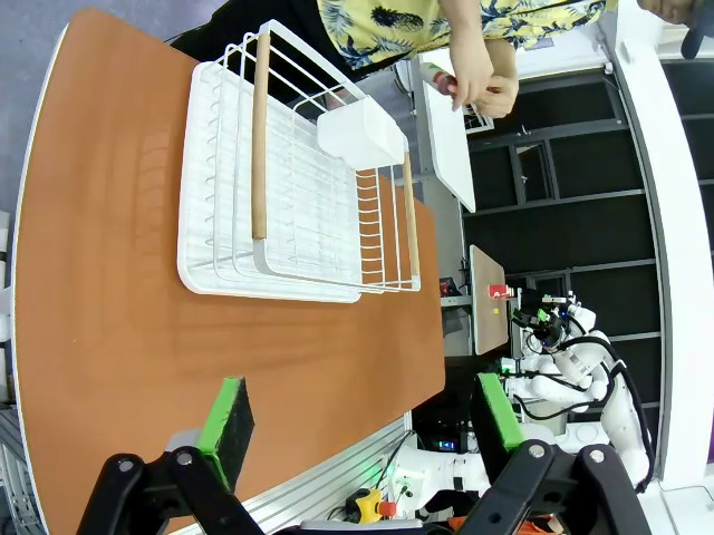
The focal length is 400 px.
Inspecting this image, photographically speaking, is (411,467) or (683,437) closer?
(411,467)

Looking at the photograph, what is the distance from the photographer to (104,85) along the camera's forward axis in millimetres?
340

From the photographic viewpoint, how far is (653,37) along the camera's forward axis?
3.464 m

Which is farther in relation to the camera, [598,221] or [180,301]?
[598,221]

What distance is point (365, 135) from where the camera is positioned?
0.608m

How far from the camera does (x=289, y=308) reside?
1.984ft

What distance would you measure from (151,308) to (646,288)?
5.473 m

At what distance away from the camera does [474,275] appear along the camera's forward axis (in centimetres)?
216.1

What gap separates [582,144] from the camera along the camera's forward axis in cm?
457.6

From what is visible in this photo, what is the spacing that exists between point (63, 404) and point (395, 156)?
2.061ft

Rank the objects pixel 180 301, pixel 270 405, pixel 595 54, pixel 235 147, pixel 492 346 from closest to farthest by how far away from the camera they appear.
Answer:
pixel 180 301 < pixel 235 147 < pixel 270 405 < pixel 492 346 < pixel 595 54

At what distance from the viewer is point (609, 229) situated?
4.453 meters

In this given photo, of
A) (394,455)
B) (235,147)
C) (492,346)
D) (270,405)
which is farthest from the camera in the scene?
(492,346)

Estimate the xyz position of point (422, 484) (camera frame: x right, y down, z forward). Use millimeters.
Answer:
(184, 590, 1019)

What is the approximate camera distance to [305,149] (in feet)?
2.232

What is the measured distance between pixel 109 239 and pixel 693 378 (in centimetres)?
566.1

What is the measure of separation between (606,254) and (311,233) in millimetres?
5021

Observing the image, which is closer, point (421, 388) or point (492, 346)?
point (421, 388)

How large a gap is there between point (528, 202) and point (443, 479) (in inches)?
186.49

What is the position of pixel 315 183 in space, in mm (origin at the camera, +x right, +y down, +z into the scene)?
(-74, -161, 703)

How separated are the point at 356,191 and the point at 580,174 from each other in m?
4.929

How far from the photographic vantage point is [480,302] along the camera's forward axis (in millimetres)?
2210

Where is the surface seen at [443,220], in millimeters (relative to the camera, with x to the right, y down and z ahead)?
(1058, -655, 4825)
